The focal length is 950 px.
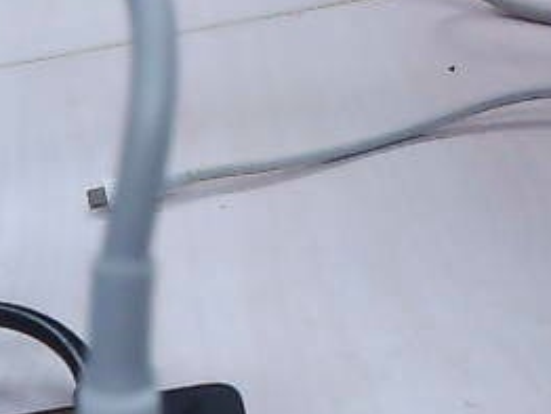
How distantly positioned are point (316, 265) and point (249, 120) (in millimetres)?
103

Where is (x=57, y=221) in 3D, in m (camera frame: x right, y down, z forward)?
(-0.077, 0.005, 0.334)

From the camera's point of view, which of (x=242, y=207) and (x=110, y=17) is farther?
(x=110, y=17)

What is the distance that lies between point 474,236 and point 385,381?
67 millimetres

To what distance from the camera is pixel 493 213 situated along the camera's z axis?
0.990 feet

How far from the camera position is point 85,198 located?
346mm

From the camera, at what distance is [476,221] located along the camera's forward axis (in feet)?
0.98

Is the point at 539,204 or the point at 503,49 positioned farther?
the point at 503,49

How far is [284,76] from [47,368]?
0.19 metres

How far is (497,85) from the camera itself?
0.37 m

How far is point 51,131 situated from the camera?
0.40m

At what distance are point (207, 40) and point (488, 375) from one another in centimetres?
25.5

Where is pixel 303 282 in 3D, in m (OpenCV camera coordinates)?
(0.008, 0.022, 0.285)

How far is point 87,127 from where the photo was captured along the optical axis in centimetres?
39.5

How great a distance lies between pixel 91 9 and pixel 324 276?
0.931 ft

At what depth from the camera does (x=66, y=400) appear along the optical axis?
251 millimetres

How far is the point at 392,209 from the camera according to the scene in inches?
12.27

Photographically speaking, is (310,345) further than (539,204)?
No

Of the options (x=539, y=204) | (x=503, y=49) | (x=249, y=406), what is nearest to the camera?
(x=249, y=406)

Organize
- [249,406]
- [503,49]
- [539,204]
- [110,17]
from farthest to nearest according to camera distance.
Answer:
[110,17], [503,49], [539,204], [249,406]

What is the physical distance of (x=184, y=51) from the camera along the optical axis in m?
0.45

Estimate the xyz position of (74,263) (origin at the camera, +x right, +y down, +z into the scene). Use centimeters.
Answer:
(-6.6, 1.8, 31.0)
